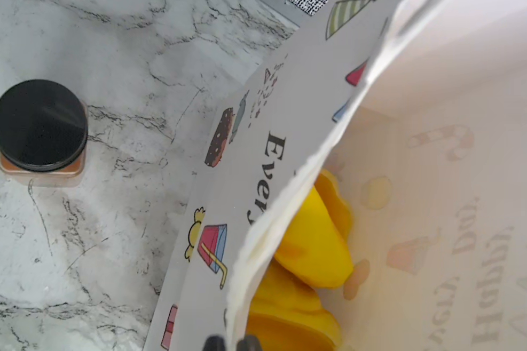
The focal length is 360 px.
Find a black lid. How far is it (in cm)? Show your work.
Location: (40, 122)
Opposite edges: (39, 80), (39, 171)
Span in pixels = 171 − 80 = 91 px
True span ≈ 4.3 cm
Distance = focal length × true span / span in pixels = 360 × 4.3 / 91 = 17.0 cm
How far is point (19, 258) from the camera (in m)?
0.252
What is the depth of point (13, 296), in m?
0.247
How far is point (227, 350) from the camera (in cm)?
8.1
